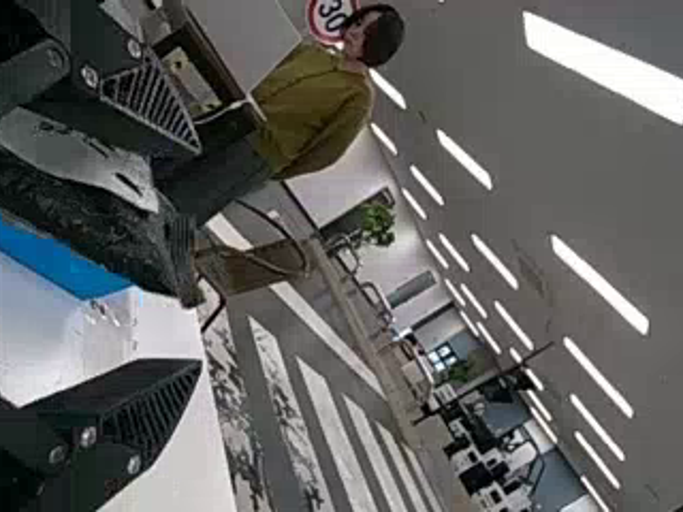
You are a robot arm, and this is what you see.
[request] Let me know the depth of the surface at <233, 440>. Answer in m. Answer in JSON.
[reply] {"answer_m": 2.21}
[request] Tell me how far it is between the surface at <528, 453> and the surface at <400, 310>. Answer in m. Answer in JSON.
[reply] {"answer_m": 3.33}
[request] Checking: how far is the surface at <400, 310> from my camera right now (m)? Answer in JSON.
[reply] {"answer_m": 6.87}
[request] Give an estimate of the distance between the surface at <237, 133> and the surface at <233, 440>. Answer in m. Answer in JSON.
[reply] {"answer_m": 1.48}
